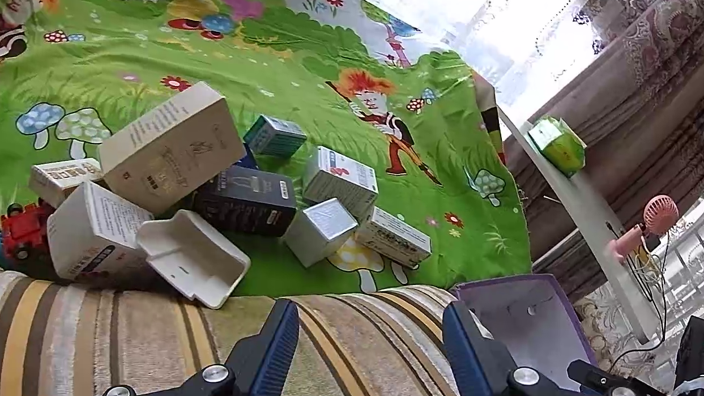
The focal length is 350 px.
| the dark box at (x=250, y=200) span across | 0.052 m |
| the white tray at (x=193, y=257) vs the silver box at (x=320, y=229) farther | the silver box |
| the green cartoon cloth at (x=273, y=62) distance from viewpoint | 0.500 m |
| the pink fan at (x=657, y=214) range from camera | 0.560 m |
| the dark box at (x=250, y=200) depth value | 0.249 m |
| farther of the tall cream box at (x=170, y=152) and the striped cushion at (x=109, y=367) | the tall cream box |
